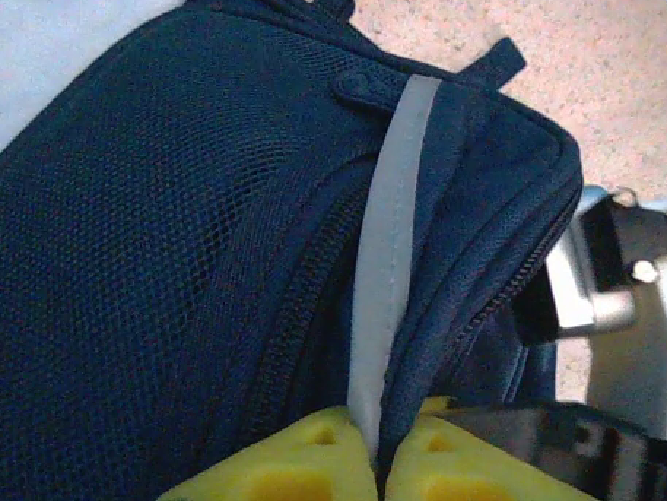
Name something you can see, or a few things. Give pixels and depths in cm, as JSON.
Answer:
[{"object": "student bag", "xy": [126, 254], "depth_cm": 11.5}]

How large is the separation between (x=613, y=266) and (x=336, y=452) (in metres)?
0.100

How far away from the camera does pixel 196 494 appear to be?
2.64 inches

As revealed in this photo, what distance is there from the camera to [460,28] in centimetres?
36.4

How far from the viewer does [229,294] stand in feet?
0.366

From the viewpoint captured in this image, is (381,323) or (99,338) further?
(99,338)

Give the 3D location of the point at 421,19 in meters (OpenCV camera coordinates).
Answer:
(0.056, -0.146, 0.354)

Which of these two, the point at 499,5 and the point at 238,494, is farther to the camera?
the point at 499,5

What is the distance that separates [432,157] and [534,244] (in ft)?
0.086

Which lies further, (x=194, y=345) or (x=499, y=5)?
(x=499, y=5)

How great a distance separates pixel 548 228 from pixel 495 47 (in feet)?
0.983

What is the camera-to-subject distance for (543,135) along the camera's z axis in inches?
4.88

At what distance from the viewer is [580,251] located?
0.145 metres

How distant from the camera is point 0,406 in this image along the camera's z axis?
109 millimetres

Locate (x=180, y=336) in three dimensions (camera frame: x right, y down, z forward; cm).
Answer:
(-2.9, 1.6, 11.0)

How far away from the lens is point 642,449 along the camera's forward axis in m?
0.108

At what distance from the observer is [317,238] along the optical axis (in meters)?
0.114

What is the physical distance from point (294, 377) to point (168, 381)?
24 mm
